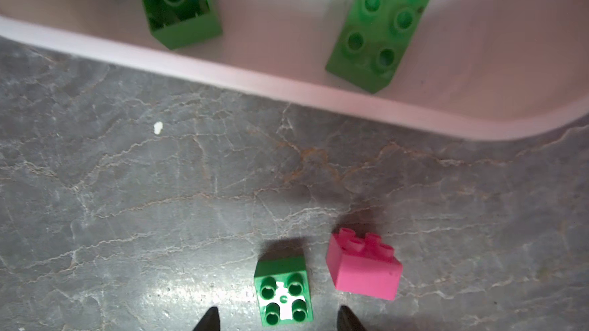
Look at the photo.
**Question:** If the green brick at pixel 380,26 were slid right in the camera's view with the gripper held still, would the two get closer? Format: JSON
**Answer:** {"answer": "no"}

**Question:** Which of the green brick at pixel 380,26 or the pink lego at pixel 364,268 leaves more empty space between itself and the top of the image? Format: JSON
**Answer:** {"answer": "the pink lego"}

